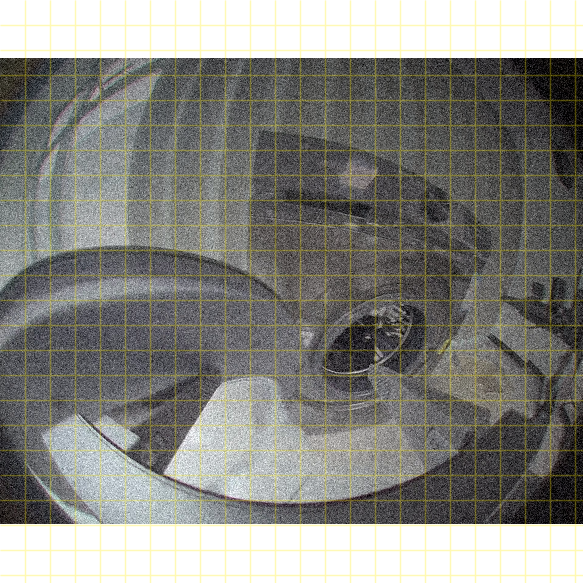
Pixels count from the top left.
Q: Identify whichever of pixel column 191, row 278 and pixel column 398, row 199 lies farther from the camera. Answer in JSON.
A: {"result": "pixel column 398, row 199"}
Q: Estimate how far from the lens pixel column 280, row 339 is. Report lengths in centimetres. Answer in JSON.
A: {"result_cm": 14.6}
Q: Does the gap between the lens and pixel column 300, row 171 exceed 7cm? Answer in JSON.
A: {"result": true}
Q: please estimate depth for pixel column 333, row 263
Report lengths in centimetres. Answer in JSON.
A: {"result_cm": 22.4}
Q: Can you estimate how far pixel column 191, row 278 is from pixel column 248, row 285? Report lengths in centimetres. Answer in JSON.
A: {"result_cm": 4.0}
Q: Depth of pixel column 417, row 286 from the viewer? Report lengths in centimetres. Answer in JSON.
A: {"result_cm": 25.4}
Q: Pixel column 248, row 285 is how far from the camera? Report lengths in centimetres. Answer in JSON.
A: {"result_cm": 10.3}
